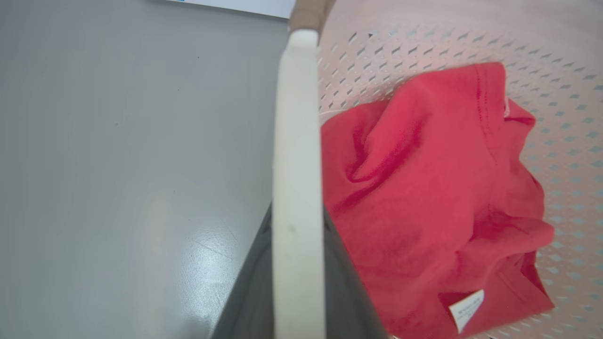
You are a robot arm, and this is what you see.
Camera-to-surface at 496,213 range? 15.6 centimetres
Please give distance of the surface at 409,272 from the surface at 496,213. 8.2 centimetres
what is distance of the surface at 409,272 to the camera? 13.6 centimetres
